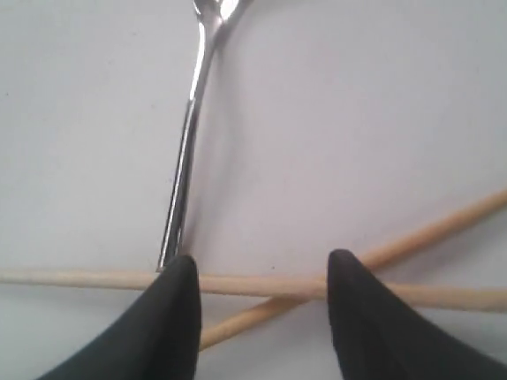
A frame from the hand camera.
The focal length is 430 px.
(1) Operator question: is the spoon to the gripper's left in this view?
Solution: yes
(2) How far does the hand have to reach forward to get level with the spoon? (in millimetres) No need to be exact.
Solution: 94 mm
